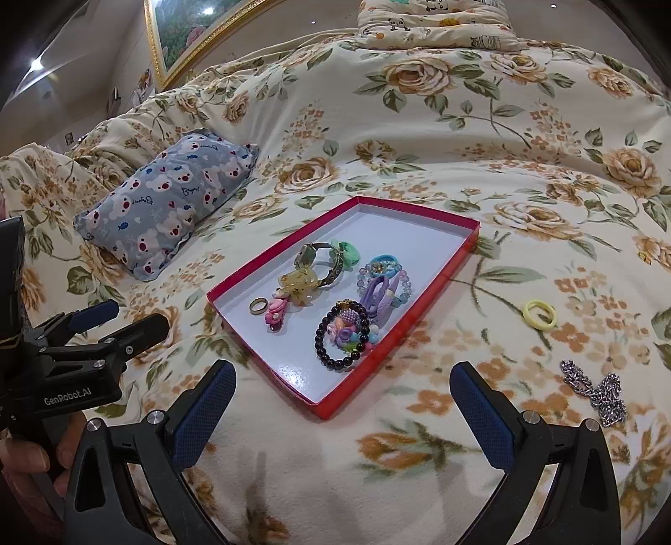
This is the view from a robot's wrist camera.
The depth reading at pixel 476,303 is nine inches.
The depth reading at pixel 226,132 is twenty-nine inches.
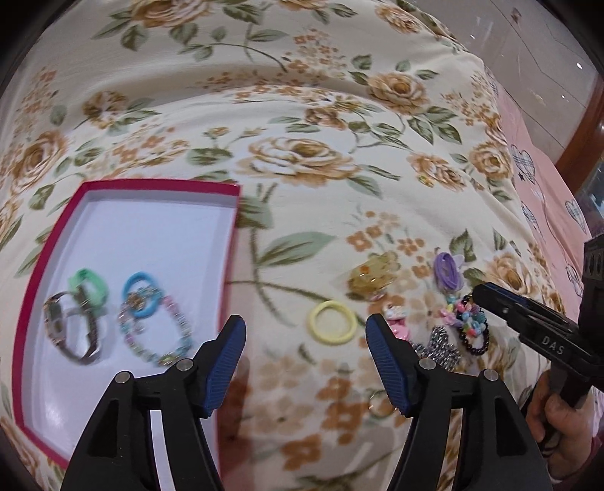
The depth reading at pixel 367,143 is fourteen inches.
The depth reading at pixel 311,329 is seven inches.
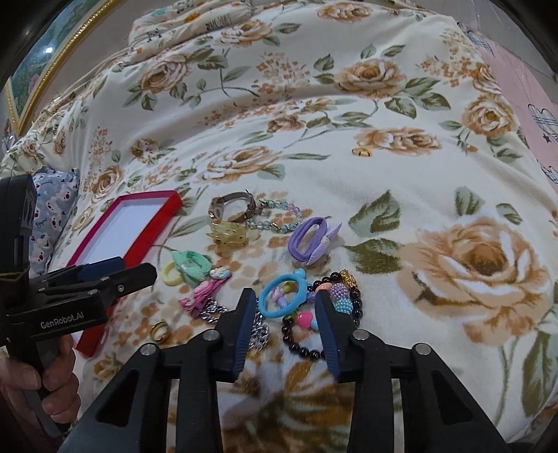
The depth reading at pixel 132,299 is eight inches.
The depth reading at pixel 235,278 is eight inches.
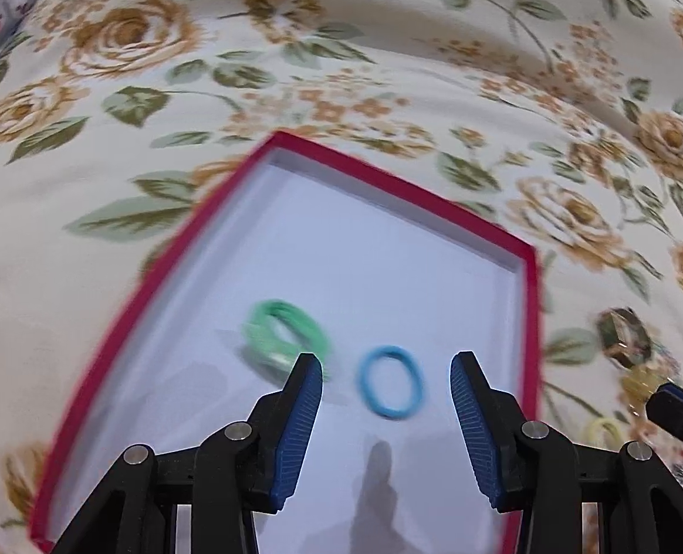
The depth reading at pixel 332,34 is fifteen inches.
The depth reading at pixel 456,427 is seven inches.
